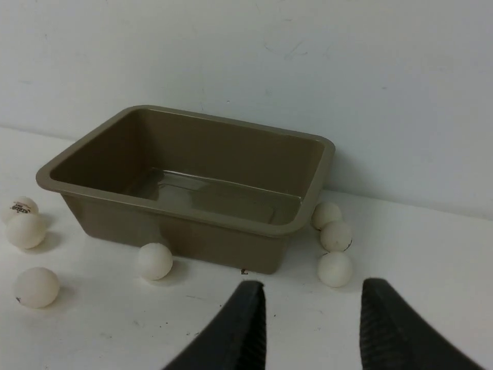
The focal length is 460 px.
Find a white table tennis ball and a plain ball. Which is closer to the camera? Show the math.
White table tennis ball: pixel (36, 285), depth ~ 46.3 cm
Plain ball: pixel (336, 265), depth ~ 51.3 cm
Compare the depths: 46.3 < 51.3
Answer: white table tennis ball
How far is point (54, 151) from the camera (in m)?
0.740
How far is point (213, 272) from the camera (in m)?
0.538
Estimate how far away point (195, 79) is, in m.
0.654
